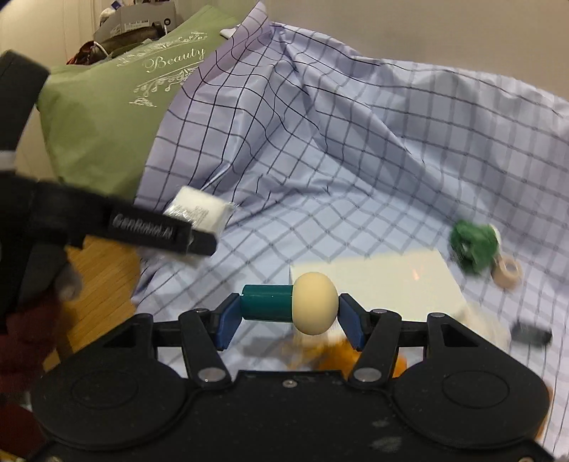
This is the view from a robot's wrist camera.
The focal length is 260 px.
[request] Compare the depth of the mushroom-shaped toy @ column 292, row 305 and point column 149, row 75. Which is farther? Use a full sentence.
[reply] Looking at the mushroom-shaped toy @ column 292, row 305 and point column 149, row 75, the one further back is point column 149, row 75.
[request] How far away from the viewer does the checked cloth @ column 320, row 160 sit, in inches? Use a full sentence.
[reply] Looking through the camera, the checked cloth @ column 320, row 160 is about 17.7 inches away.
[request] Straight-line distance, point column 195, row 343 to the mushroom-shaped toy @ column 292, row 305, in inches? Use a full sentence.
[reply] The mushroom-shaped toy @ column 292, row 305 lies at a distance from point column 195, row 343 of about 2.4 inches.
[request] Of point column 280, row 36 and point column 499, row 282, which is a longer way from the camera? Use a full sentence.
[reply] Of the two, point column 280, row 36 and point column 499, row 282, the farther is point column 280, row 36.
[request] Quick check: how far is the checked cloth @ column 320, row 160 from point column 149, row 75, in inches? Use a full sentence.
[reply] The Euclidean distance from the checked cloth @ column 320, row 160 to point column 149, row 75 measures 12.6 inches.
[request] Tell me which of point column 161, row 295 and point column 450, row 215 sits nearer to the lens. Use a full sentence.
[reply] Measured from the camera, the closer of point column 161, row 295 and point column 450, row 215 is point column 161, row 295.
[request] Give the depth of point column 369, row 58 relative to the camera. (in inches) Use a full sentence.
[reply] The estimated depth of point column 369, row 58 from the camera is 14.2 inches.
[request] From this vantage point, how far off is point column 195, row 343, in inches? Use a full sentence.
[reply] The camera is separated from point column 195, row 343 by 2.7 inches.
